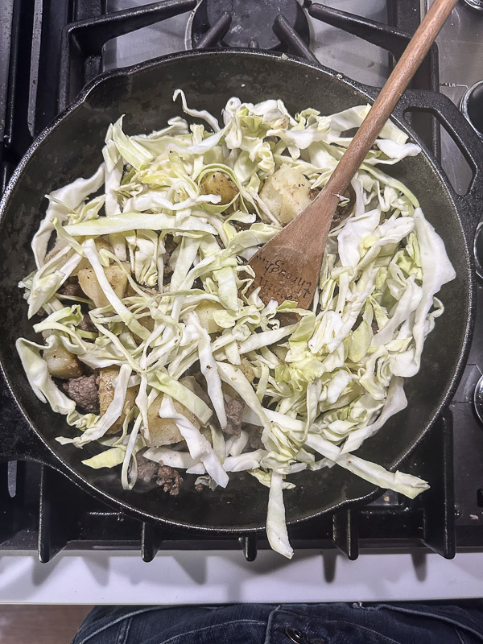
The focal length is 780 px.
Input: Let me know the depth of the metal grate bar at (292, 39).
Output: That's 23.1 in.
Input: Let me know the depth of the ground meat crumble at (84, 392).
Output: That's 21.0 in.
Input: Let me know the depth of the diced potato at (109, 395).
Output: That's 20.8 in.
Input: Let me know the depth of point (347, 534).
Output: That's 22.7 in.
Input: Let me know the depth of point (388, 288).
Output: That's 21.9 in.
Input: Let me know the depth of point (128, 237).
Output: That's 21.3 in.
